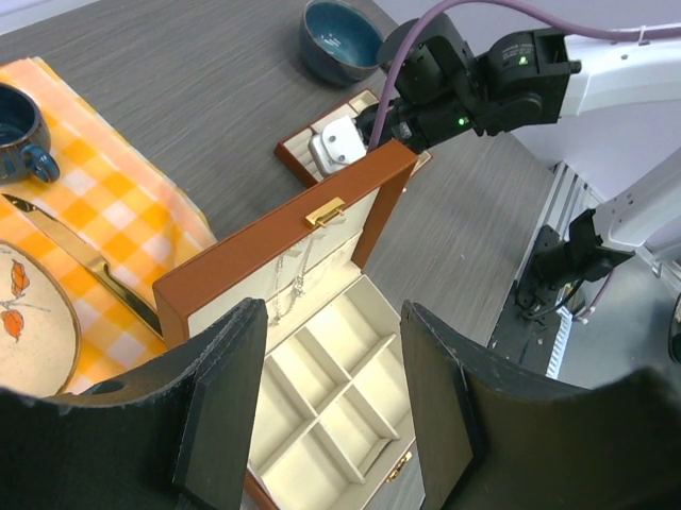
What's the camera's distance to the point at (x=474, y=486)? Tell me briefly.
Its depth is about 7.4 cm.

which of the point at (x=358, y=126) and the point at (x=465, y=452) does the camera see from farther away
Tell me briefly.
It would be the point at (x=358, y=126).

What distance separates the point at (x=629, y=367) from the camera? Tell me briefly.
It's about 71.6 cm away.

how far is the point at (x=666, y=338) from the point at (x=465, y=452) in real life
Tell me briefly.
Somewhere around 94.8 cm.

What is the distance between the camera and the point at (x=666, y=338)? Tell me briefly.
Estimated at 79.6 cm.

